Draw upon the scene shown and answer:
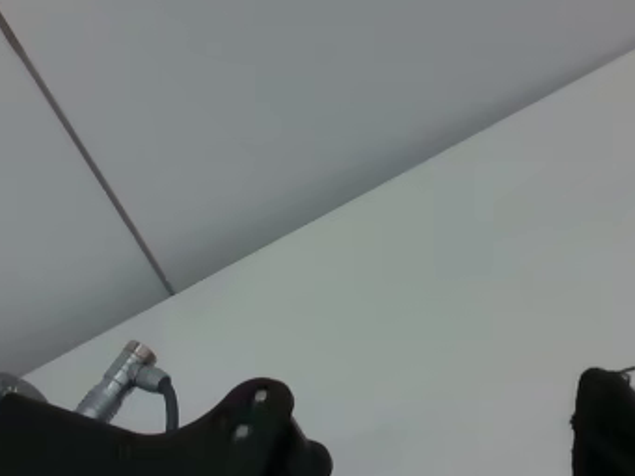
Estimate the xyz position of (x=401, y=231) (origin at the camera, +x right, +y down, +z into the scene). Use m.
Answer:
(0.048, -0.004, 0.643)

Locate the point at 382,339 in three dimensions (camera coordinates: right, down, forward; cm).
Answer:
(3.3, 5.2, 58.0)

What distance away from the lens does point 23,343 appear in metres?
0.67

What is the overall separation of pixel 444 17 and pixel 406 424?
0.817ft

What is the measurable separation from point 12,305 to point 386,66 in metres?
0.26

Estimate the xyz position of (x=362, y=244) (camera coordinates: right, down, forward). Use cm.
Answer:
(2.6, 0.4, 64.7)

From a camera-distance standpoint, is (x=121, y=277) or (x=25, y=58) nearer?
(x=25, y=58)

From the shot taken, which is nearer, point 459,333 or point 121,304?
point 459,333

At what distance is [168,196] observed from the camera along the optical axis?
65.2 cm

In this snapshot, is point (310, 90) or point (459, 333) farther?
point (310, 90)

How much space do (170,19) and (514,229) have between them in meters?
0.21

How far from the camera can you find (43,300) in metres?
0.66

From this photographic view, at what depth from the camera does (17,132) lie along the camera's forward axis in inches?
23.65

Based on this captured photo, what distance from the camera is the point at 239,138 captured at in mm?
648

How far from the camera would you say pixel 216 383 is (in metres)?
0.60

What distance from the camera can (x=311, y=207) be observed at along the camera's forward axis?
0.69 metres

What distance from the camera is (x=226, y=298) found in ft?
2.15

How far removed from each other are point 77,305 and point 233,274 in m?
0.10

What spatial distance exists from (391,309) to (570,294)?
0.09 meters

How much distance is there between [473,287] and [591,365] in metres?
0.09

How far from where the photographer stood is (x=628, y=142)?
0.63m
